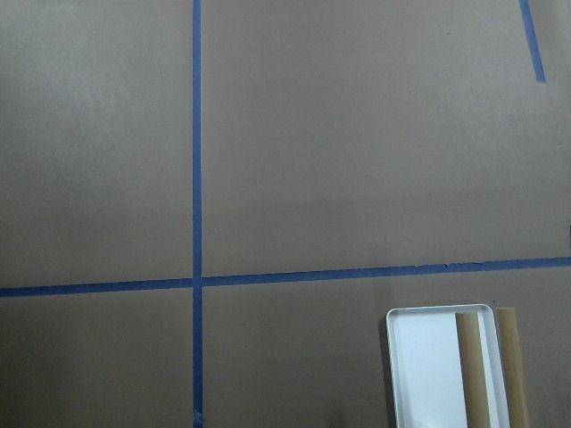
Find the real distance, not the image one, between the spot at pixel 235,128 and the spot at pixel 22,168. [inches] 10.1 inches.
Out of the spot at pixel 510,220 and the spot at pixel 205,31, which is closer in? The spot at pixel 510,220.
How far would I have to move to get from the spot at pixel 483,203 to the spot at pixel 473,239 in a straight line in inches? 1.6 inches.
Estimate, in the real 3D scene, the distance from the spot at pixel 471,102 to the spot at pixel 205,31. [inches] 13.1 inches.
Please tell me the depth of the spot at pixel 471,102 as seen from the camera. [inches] 18.7 inches.
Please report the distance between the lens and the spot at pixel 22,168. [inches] 19.4 inches.
